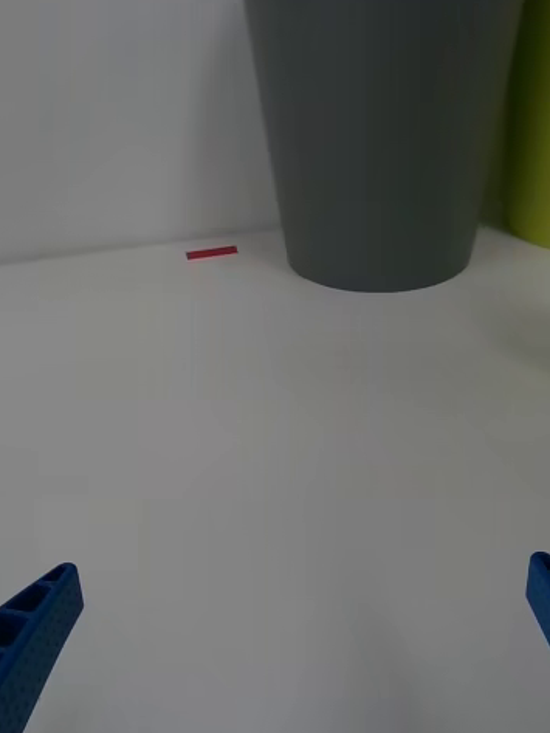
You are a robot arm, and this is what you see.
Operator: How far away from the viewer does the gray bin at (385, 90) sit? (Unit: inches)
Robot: about 15.1 in
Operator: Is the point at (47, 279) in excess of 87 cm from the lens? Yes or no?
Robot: no
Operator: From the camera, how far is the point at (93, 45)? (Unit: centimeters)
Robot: about 50.3 cm
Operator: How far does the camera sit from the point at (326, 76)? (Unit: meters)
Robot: about 0.389 m
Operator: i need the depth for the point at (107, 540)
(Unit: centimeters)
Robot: about 27.2 cm
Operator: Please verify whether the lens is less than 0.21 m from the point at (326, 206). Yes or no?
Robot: no
